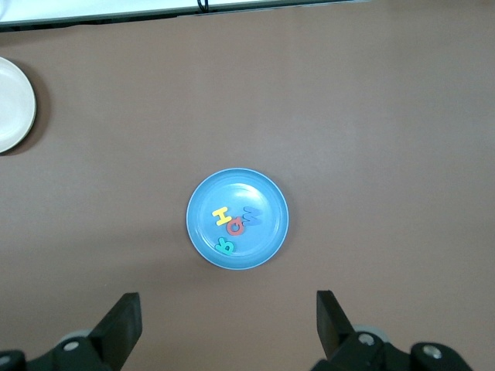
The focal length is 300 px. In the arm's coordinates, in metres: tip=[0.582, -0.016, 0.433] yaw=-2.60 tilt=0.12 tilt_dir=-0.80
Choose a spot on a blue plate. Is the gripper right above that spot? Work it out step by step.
Blue plate: pixel (267, 231)
Going straight down, the gripper lands at: (248, 218)
Gap right in the picture ~ 0.036 m
Gap up in the picture ~ -0.027 m
Picture right, in the arm's axes = (cos(yaw), sin(yaw)) = (cos(-2.60), sin(-2.60)) = (-0.857, -0.516)
Picture up, in the arm's axes = (-sin(yaw), cos(yaw)) = (0.516, -0.857)
Move = gap right * picture right + gap up * picture up = 0.036 * (-0.857, -0.516) + (-0.027) * (0.516, -0.857) = (-0.045, 0.005) m
Goal = tip + move = (0.582, -0.016) + (-0.045, 0.005) = (0.537, -0.011) m
Length of the move = sqrt((-0.045)**2 + 0.005**2) = 0.045 m
Lined up (within 0.02 m)? 0.045 >= 0.02, so no
